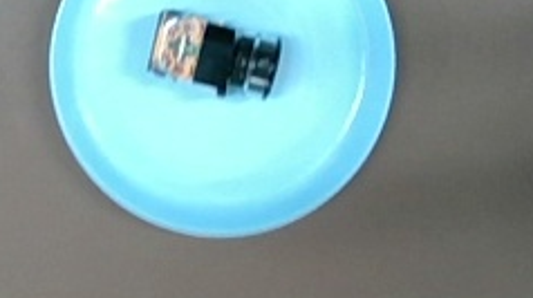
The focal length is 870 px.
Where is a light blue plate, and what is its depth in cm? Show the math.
Position in the image: (200, 162)
Endpoints: (50, 63), (395, 63)
Size in the image = 395 - 50 = 345 px
Real size ≈ 18.6 cm
Depth = focal length · real size / size in the image = 870 · 18.6 / 345 = 46.9 cm
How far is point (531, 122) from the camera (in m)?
0.491
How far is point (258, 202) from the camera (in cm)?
49.1
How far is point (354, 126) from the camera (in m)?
0.479
